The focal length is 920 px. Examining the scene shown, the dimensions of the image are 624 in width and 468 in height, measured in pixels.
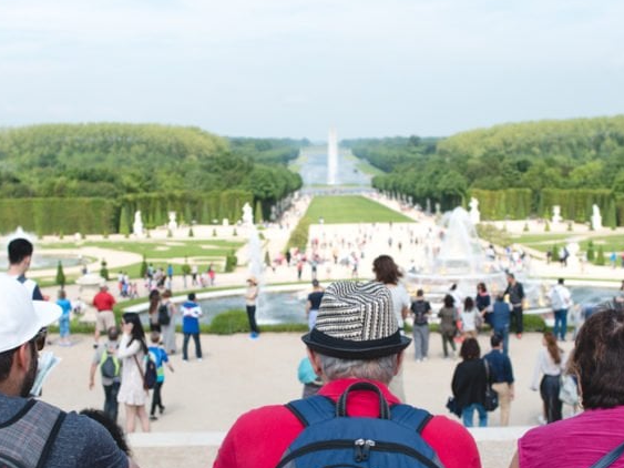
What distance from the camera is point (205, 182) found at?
250 feet

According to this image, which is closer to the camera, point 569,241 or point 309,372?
point 309,372

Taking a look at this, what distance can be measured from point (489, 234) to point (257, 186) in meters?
30.2

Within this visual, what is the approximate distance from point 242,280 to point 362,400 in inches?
1208

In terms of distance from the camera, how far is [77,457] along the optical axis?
7.38 feet

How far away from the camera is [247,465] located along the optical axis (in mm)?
2412

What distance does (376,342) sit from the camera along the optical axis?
99.4 inches

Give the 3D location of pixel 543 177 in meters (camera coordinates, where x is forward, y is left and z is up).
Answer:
(74.74, -18.49, 4.47)

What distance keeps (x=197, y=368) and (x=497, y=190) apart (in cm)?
6122

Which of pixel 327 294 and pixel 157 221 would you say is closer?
pixel 327 294

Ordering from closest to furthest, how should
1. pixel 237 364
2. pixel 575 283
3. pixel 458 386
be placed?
pixel 458 386 < pixel 237 364 < pixel 575 283

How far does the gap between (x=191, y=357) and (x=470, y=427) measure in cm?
824

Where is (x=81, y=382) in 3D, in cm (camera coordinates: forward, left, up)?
(1413, 361, -232)

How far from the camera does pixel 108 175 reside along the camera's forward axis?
7213 centimetres

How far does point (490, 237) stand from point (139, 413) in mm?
37006

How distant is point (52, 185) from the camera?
6519 cm

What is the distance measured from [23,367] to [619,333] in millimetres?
1725

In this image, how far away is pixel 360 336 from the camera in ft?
8.27

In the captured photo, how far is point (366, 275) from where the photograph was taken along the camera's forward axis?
112 ft

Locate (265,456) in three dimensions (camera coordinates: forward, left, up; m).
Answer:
(2.39, 0.12, -0.58)

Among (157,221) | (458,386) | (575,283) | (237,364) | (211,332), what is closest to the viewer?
(458,386)

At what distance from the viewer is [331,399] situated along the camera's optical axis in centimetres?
242

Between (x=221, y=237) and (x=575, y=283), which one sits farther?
(x=221, y=237)
